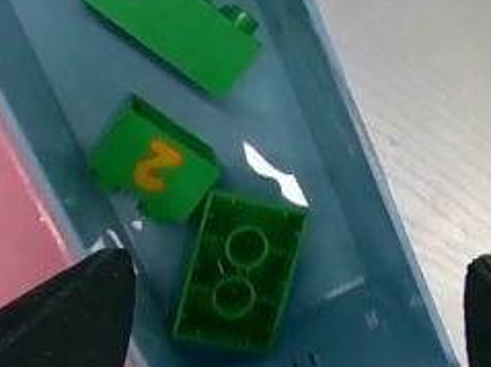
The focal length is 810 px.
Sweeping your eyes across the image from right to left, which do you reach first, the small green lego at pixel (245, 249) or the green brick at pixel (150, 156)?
the small green lego
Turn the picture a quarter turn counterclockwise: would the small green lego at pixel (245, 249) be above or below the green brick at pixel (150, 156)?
above
